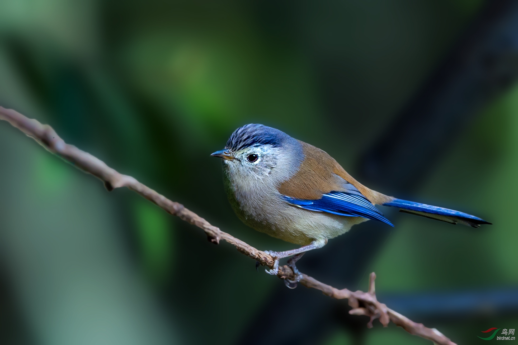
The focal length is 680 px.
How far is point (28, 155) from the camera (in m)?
0.388
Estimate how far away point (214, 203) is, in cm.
46.7
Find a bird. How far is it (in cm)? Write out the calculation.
Pixel: (304, 194)
Edge pixels: (211, 154), (490, 223)
Span in the image = √((490 - 211)² + (223 - 154)²) = 287 px
Physical span ≈ 13.5 cm
Distance = focal length · physical span / span in the image = 680 · 13.5 / 287 = 32.0 cm
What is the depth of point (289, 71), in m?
0.475
